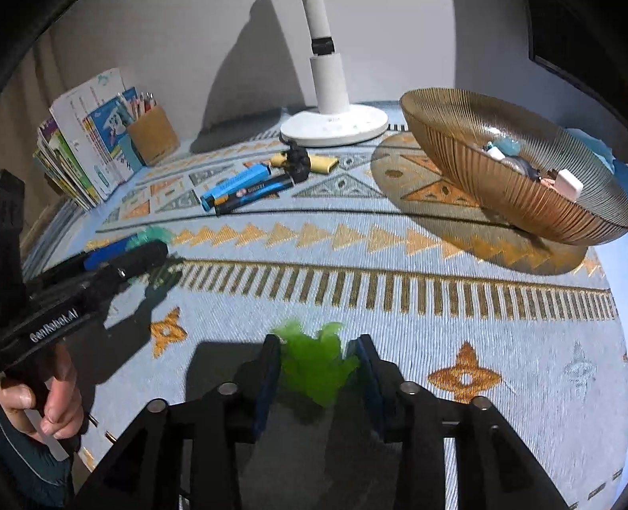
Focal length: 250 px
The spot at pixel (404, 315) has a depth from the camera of 13.4 centimetres.
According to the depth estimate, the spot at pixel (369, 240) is 17.7 centimetres from the camera.
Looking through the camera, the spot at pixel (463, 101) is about 23.6 centimetres away.
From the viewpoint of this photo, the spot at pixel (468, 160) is 12.1 centimetres away.
